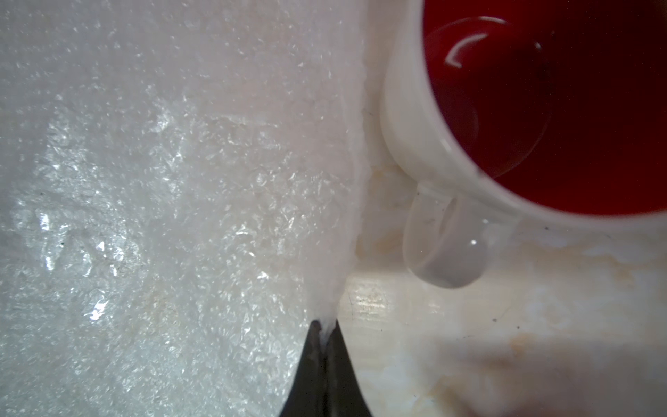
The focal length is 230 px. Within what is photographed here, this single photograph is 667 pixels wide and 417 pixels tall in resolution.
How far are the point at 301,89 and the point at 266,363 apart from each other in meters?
0.160

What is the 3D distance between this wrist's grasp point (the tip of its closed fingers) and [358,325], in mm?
59

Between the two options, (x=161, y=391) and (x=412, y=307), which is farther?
(x=161, y=391)

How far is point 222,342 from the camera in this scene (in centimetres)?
15.2

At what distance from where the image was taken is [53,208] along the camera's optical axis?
0.513ft

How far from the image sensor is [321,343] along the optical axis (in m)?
0.078

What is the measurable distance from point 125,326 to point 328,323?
141mm

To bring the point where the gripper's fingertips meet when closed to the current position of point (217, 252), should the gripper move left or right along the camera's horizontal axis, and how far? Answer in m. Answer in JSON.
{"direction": "left", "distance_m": 0.067}

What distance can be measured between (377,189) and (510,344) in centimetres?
11.4

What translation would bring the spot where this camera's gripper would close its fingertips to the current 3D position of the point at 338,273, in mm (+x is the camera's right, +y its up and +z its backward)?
(7, 9, -49)

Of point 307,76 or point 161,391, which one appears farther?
point 161,391

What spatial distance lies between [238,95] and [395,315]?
0.505 ft

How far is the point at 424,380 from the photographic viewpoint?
144 millimetres

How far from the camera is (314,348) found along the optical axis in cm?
7.6

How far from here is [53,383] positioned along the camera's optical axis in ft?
0.585

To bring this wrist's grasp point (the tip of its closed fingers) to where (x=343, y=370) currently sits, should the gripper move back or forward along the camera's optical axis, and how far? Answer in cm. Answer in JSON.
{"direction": "back", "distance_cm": 2.8}

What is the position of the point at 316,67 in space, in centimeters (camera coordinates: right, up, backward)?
(-0.5, 7.0, -13.0)

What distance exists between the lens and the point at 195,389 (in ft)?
0.528

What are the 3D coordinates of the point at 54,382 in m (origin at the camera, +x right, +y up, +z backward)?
(-0.207, -0.129, -0.178)

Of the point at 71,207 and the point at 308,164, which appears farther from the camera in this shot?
the point at 71,207

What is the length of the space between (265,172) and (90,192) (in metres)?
0.121

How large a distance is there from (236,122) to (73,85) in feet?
0.379

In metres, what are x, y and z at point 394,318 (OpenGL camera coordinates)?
(0.042, -0.066, -0.143)

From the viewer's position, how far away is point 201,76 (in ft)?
0.451

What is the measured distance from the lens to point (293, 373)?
5.97 inches
